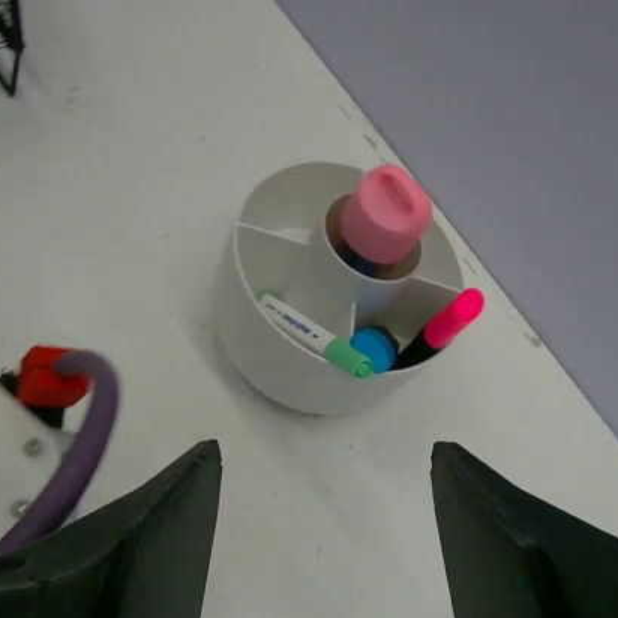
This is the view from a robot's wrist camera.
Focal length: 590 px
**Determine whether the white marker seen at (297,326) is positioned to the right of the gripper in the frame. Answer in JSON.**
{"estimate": false}

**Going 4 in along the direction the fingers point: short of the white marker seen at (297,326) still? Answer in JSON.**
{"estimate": true}

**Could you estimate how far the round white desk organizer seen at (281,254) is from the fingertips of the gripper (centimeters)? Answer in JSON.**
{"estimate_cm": 21.1}

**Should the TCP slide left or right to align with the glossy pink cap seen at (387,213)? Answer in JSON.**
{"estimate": "right"}

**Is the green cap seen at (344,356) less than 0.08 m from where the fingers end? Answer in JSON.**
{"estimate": false}

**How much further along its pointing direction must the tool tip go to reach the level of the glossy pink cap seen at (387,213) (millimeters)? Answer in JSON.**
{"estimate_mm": 167}

